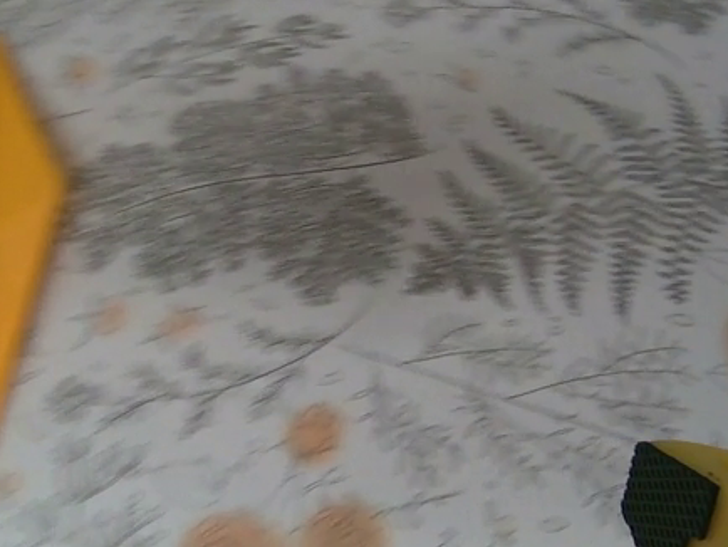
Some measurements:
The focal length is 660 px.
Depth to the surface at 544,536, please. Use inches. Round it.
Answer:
Somewhere near 9 inches.
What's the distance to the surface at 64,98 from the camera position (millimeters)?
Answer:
The depth is 281 millimeters.
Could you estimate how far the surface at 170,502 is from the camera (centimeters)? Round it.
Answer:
I'd estimate 24 centimeters.
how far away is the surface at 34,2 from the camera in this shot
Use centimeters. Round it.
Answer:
It's roughly 29 centimeters from the lens.
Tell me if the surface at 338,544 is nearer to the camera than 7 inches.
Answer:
Nope
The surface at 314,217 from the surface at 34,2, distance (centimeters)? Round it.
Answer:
Estimated: 18 centimeters.
